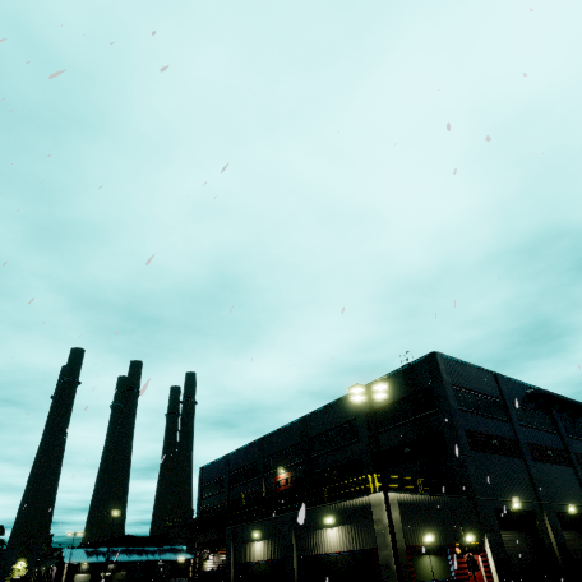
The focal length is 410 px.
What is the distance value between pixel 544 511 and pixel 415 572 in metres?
14.6

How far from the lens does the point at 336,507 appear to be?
2247 cm

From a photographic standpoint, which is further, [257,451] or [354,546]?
[257,451]

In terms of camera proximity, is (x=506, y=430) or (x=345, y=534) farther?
(x=506, y=430)

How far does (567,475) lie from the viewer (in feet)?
107

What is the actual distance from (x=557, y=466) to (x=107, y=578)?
7982 cm

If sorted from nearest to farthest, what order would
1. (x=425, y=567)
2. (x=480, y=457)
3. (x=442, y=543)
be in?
(x=425, y=567)
(x=442, y=543)
(x=480, y=457)

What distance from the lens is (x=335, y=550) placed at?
70.6 ft

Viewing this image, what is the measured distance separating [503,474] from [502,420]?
4.71m

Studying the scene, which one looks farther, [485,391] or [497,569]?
[485,391]

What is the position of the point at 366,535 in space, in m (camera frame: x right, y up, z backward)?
(3.92, -12.97, -20.14)

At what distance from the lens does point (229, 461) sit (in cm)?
4963

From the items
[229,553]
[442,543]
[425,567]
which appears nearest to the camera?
[425,567]

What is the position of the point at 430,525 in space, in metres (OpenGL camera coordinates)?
(7.48, -12.91, -20.97)

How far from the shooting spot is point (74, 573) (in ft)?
239

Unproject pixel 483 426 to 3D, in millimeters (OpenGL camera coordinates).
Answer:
(13879, -10337, -28886)

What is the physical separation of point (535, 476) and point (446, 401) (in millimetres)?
9571

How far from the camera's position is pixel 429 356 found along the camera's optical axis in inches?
1187

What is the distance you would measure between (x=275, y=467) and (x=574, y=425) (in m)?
29.9

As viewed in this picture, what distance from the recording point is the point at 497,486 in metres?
26.2

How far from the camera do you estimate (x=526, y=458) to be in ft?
97.5

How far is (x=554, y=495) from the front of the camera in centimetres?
2977

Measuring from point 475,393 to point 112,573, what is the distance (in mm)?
76132
